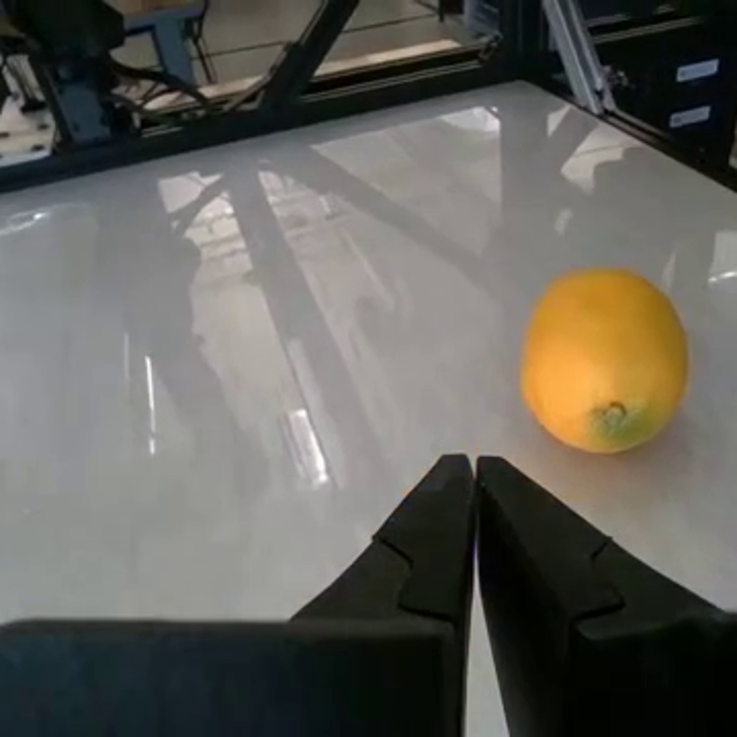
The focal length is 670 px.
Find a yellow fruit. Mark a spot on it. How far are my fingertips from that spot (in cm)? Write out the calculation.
Where the fingertips would meet: at (479, 489), depth ≈ 11.0 cm
Yellow fruit: at (607, 338), depth ≈ 20.7 cm
Forward = object depth - fingertip depth = 20.7 - 11.0 = 9.7 cm
Right of the fingertips ≈ 4.9 cm
Down from the fingertips ≈ -3.0 cm
Total distance = sqrt(forward^2 + right^2 + down^2) = sqrt(9.7^2 + 4.9^2 + (-3.0)^2) = 11.3 cm
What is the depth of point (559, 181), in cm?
41.0
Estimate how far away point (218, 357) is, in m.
0.302
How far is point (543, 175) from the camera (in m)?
0.418
